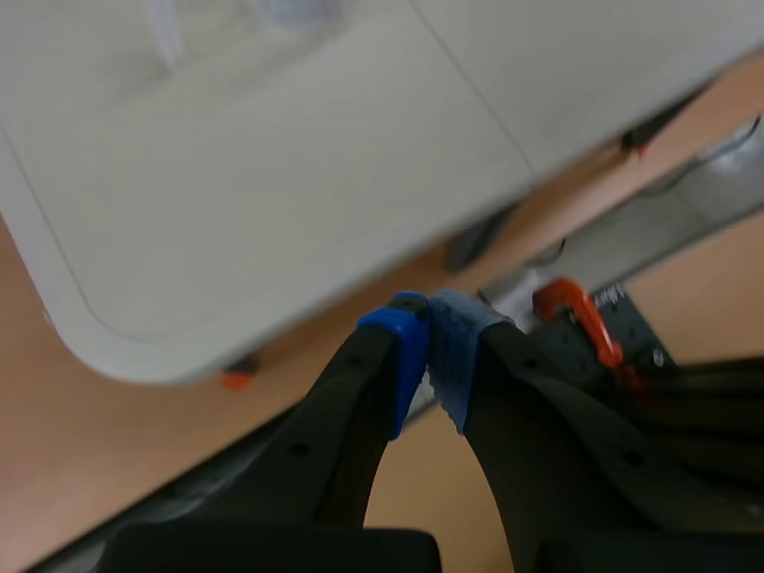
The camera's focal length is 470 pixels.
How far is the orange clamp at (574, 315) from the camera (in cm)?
46.1
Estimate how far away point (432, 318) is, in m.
0.125
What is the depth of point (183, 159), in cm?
27.1
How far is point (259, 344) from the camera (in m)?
0.265
